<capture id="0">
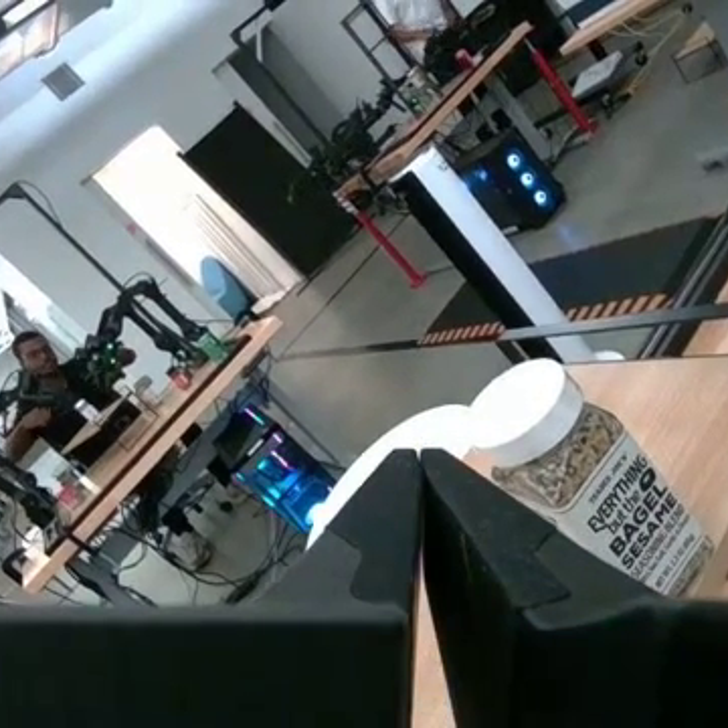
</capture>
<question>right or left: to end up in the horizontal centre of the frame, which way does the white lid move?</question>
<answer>Left</answer>
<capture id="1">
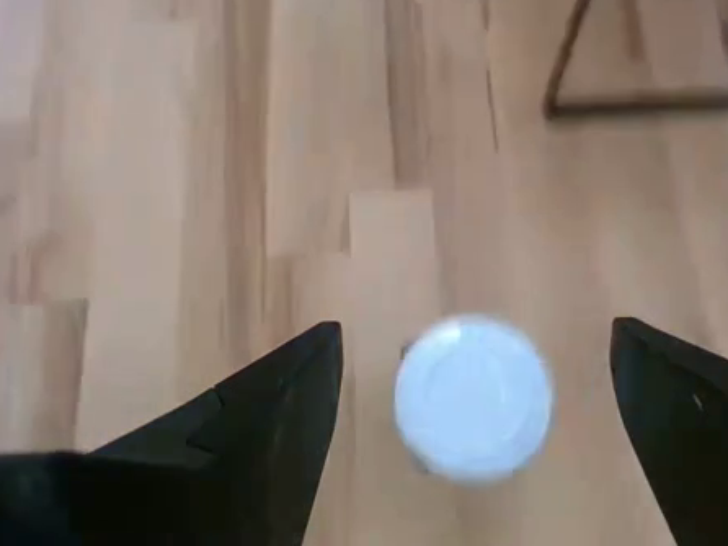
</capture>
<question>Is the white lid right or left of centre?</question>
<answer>Right</answer>
